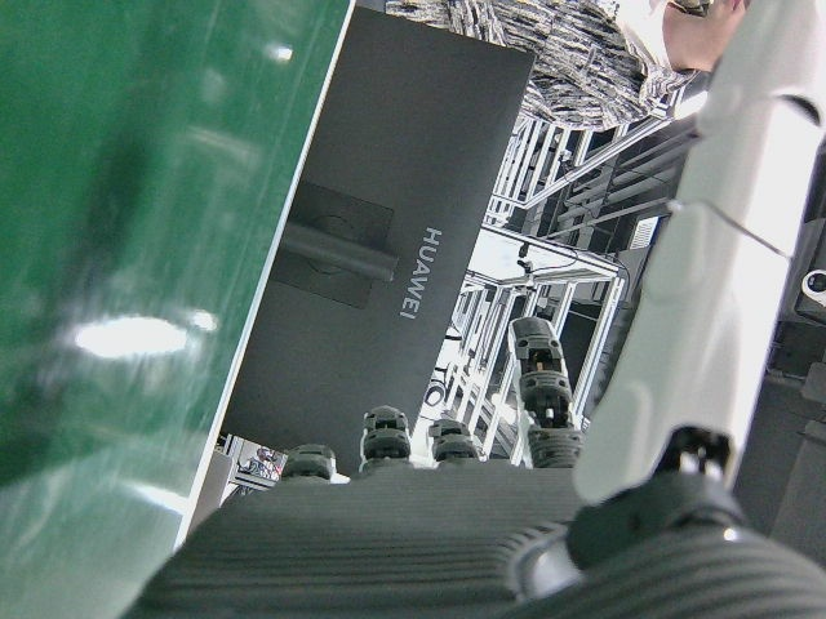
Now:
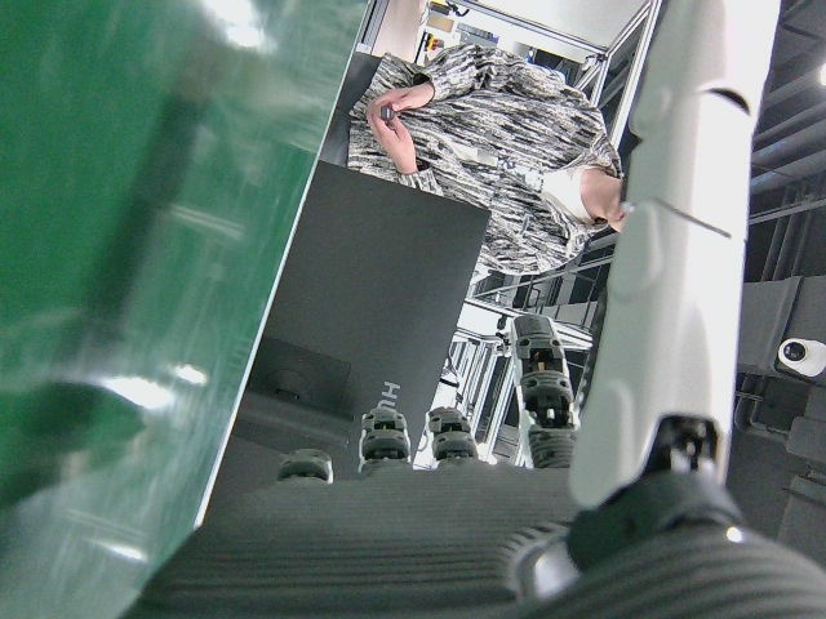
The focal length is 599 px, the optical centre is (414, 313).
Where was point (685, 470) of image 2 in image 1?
on the gripper
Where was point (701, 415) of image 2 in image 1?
on the gripper
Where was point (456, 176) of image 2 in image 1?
hidden
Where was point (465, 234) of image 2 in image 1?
[507, 77]
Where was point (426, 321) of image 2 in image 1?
[467, 166]
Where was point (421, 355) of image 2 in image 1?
[461, 200]
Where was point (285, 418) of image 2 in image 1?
[331, 249]
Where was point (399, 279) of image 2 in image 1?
[441, 123]
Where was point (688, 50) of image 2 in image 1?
moved
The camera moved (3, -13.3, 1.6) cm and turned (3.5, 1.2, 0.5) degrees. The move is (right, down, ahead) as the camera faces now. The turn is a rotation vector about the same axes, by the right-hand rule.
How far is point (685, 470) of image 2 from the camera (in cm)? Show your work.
Same point in image 1: it moves with the camera, so can't triangulate
Estimated depth ≈ 7.1 cm
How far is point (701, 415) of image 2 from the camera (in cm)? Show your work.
Same point in image 1: it moves with the camera, so can't triangulate
Estimated depth ≈ 7.1 cm
